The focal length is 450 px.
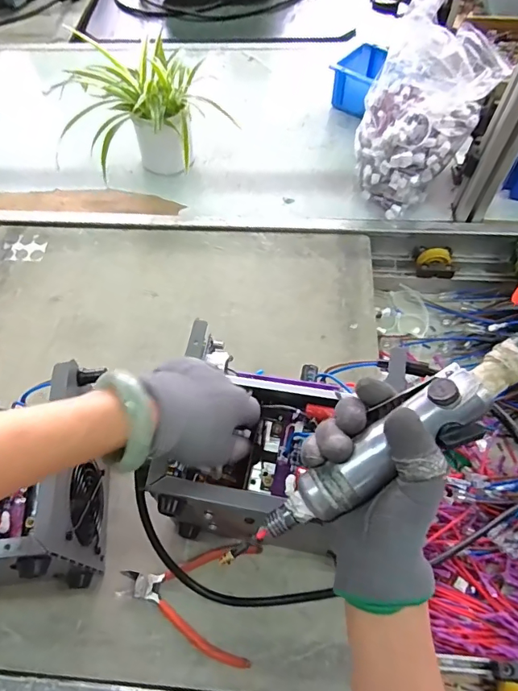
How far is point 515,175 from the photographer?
71.9 cm

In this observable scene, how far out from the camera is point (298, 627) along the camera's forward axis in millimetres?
438

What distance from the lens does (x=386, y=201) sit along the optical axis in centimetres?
71.3

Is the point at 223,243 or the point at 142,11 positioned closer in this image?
the point at 223,243

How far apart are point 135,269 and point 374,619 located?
55.2 centimetres

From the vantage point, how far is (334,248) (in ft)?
2.295

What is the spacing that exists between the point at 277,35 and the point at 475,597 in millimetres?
1120

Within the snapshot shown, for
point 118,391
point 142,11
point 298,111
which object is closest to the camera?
point 118,391

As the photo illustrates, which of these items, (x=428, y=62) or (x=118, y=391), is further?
(x=428, y=62)

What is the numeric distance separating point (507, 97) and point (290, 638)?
66.0 centimetres

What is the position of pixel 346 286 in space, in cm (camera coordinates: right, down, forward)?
(12.5, -8.3, 66.6)

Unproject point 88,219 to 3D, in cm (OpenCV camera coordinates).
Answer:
(-27.8, -20.3, 73.9)

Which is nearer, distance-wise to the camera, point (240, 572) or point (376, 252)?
point (240, 572)

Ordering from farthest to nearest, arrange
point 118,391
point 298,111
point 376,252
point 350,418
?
1. point 298,111
2. point 376,252
3. point 350,418
4. point 118,391

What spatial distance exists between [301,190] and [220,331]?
0.999ft

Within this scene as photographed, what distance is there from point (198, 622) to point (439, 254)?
600mm

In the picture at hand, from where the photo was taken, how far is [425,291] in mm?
744

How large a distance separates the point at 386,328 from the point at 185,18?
0.839 meters

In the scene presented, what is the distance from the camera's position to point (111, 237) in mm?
713

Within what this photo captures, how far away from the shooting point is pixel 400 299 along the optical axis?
72.8cm

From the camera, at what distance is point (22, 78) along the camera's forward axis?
114.5 centimetres

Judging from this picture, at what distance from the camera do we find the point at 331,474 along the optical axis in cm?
31.1

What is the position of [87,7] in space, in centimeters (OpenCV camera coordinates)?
(-41.0, -79.9, 111.6)
